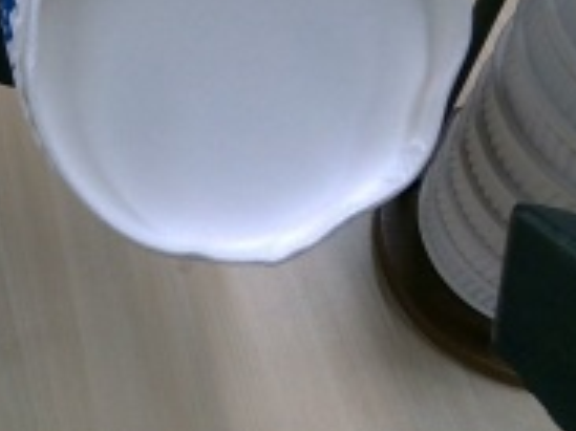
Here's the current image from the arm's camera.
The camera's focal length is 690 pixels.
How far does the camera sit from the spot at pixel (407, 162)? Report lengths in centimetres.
10.2 centimetres
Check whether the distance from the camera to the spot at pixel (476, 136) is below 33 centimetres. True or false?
True
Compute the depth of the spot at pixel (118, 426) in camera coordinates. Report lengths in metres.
0.222 metres
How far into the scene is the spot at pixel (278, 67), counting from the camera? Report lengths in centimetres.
9.5 centimetres
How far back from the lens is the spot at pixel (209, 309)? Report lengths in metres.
0.242 metres
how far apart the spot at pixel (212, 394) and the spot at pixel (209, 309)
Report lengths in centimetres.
3.0 centimetres
